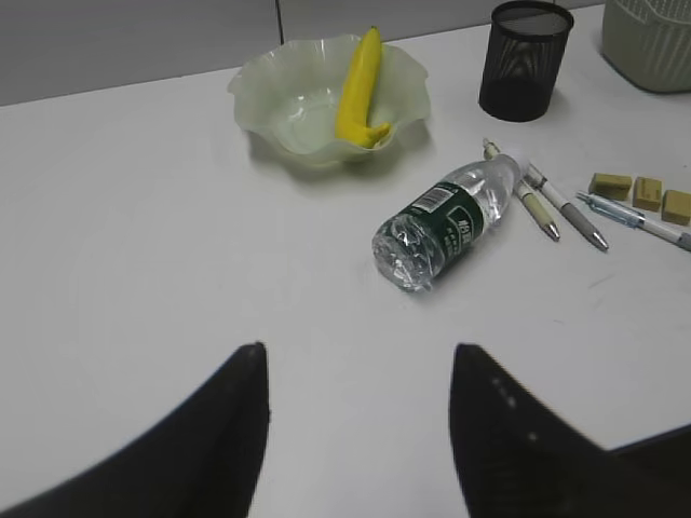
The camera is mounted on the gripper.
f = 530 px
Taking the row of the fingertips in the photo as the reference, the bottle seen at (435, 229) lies above it.
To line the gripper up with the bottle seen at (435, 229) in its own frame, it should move 65 mm right and 64 mm down.
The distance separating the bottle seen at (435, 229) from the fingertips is 300 mm.
